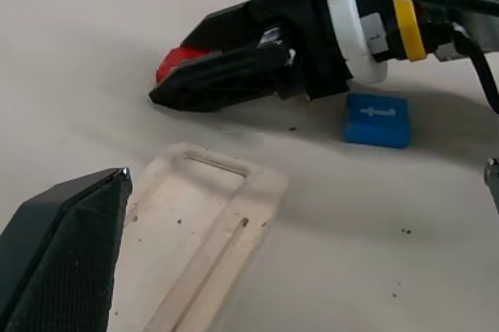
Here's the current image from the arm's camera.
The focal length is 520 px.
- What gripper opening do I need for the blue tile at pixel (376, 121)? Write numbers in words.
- three centimetres
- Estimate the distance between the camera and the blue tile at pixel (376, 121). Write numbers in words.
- twenty-five centimetres
